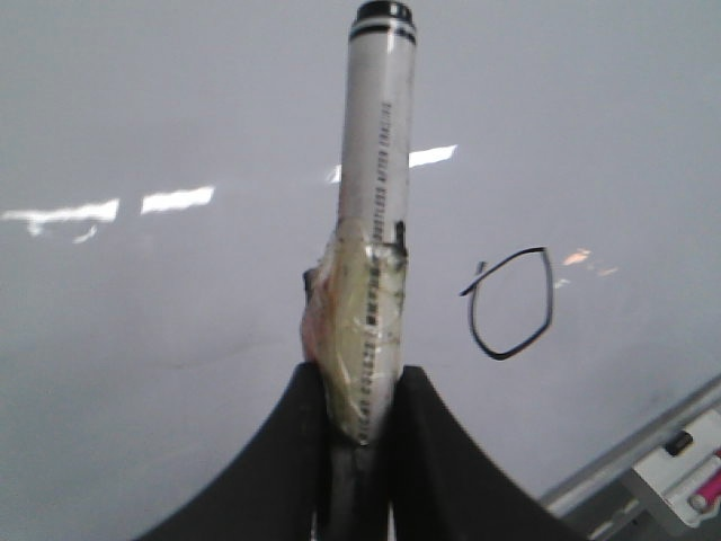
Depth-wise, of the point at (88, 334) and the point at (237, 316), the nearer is the point at (88, 334).
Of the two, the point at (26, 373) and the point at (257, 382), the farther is the point at (257, 382).
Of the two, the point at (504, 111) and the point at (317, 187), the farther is the point at (504, 111).
